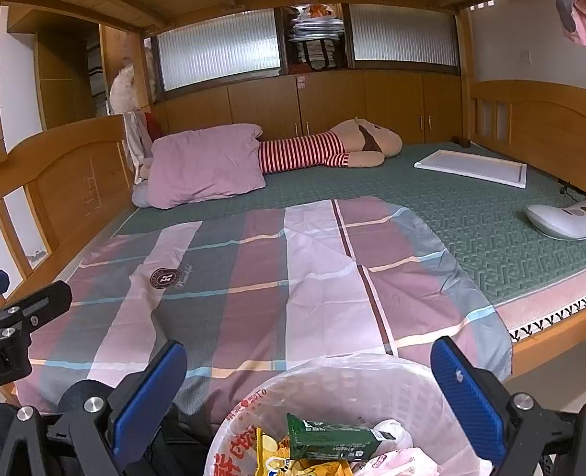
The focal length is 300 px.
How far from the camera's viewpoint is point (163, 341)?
456 mm

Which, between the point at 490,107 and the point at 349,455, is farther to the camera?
the point at 490,107

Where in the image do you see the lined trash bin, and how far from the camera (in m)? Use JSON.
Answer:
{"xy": [361, 378], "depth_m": 0.327}

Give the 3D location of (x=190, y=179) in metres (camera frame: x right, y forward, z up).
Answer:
(-0.414, 1.130, 0.240)

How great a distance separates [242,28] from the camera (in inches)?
54.80

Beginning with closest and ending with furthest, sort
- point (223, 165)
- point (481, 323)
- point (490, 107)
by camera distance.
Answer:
point (481, 323) → point (223, 165) → point (490, 107)

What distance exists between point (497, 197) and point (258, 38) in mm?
1497

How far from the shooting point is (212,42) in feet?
4.638

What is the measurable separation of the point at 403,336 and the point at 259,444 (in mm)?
258

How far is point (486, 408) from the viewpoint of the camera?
2.42 inches

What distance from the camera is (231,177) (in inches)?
44.93

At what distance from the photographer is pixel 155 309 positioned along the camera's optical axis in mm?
548

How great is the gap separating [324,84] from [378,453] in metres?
1.677

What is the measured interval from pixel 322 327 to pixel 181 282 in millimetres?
350

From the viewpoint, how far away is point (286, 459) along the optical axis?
258mm

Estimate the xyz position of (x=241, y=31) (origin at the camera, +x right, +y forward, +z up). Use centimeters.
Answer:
(-32.1, 140.1, 121.2)

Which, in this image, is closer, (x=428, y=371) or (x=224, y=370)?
(x=428, y=371)

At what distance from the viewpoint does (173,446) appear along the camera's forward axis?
0.301 metres
